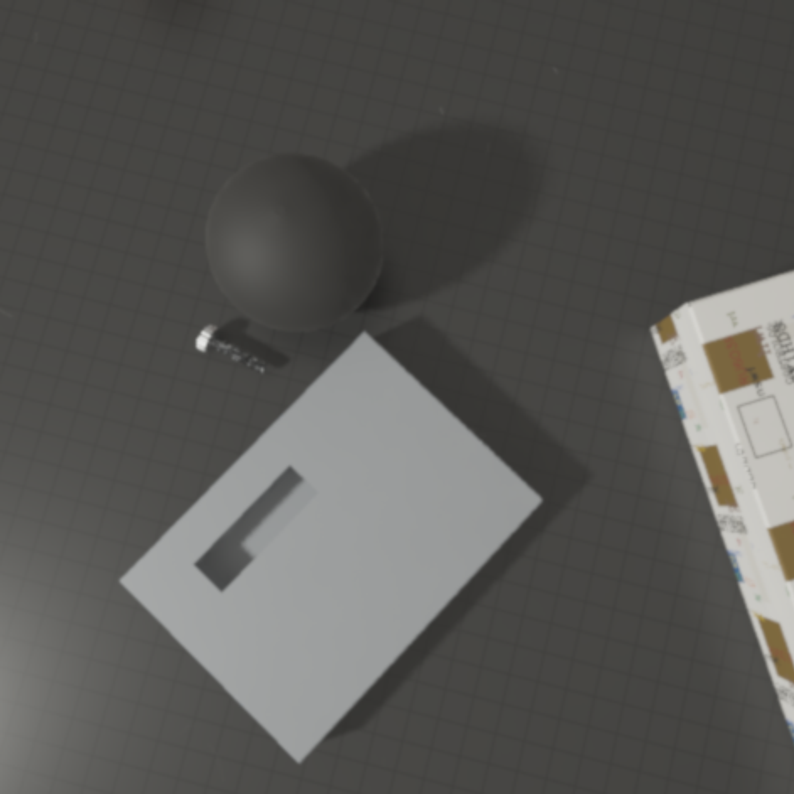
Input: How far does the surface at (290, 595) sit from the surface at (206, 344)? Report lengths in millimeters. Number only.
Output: 91
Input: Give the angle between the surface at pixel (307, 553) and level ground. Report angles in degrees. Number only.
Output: 0
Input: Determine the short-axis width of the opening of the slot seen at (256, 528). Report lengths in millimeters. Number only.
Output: 13
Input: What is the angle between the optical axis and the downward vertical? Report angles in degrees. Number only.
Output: 8
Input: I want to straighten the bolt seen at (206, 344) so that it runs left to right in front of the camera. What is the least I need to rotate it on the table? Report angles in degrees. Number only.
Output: 29
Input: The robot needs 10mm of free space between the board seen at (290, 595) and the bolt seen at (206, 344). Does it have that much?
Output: Yes
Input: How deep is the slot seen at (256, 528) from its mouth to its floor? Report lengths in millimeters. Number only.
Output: 11
